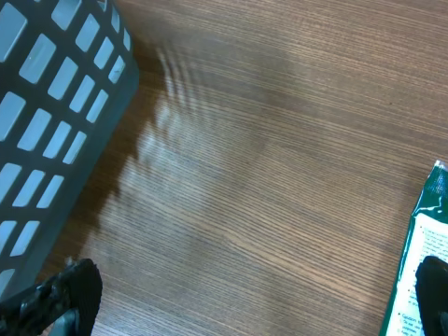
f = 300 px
Lining up with the grey basket seen at column 49, row 70 — what's the left/right and up/down move for the gripper?

You point straight at the grey basket seen at column 49, row 70 after moving 126 millimetres to the left and 46 millimetres up.

How much further along its pointing direction must the tool tip go to reach the level of the grey basket seen at column 49, row 70?

To be level with the grey basket seen at column 49, row 70, the gripper must still advance 118 millimetres.

